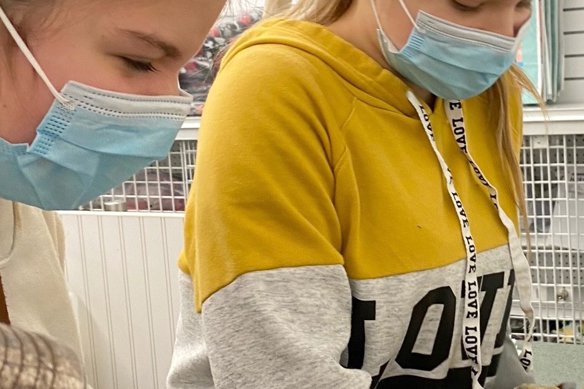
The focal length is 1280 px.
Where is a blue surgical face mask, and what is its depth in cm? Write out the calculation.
Pixel: (445, 53)
Opposite edges: (375, 18), (500, 76)
Span in pixels = √((500 − 375)² + (76 − 18)²) = 138 px
Physical span ≈ 11.2 cm
Distance from the camera = focal length × physical span ÷ span in pixels = 1280 × 11.2 ÷ 138 = 103.9 cm
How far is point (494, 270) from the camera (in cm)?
106.8
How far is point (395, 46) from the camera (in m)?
1.042
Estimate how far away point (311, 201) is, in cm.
92.3
